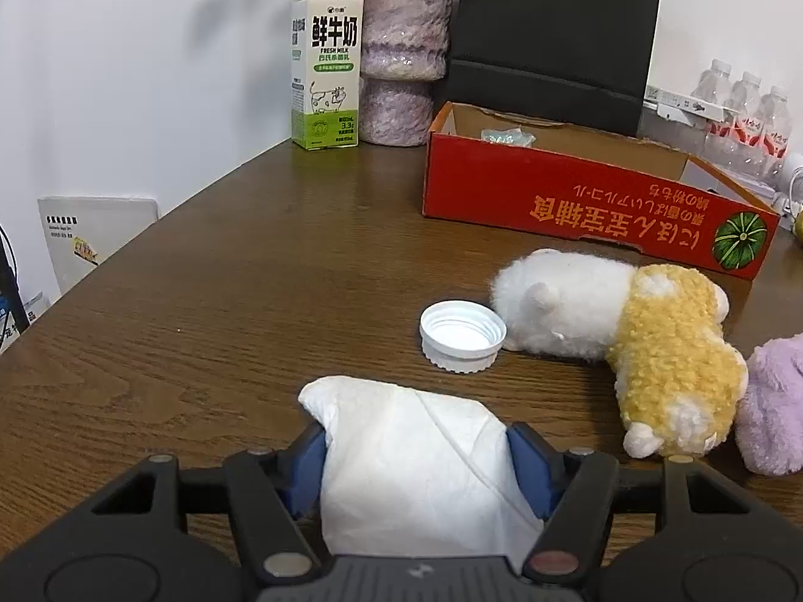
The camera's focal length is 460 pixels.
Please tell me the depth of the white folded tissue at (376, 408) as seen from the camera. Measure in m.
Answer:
0.145
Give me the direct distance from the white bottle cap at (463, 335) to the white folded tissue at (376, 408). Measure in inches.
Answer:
3.1
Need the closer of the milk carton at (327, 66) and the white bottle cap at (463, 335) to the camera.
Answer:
white bottle cap
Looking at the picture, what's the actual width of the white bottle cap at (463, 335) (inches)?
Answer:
1.6
